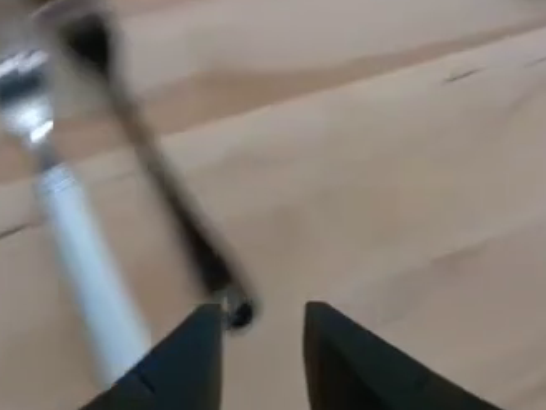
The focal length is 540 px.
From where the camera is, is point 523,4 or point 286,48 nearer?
point 286,48

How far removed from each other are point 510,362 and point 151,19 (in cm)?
21.5

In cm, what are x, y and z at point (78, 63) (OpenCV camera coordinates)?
(-8.2, -6.0, 22.3)

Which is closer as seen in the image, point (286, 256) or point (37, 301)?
point (37, 301)

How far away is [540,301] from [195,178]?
0.162 metres

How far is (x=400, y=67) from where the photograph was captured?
0.265 metres

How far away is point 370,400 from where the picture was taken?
0.234ft

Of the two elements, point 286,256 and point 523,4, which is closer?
point 286,256

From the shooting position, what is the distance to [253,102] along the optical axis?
0.785 ft

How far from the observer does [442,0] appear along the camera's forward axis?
11.13 inches

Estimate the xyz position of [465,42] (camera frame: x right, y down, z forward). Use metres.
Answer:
(0.094, -0.080, 0.279)

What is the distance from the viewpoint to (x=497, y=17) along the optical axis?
28.9 cm

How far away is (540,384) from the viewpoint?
23.6 centimetres

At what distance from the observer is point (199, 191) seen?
0.725ft

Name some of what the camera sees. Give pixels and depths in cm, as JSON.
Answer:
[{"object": "black-handled fork", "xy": [160, 181], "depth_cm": 21.8}, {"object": "white-handled fork", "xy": [77, 239], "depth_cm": 20.2}]

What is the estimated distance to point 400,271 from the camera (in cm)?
23.4

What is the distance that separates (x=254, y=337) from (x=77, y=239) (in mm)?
79
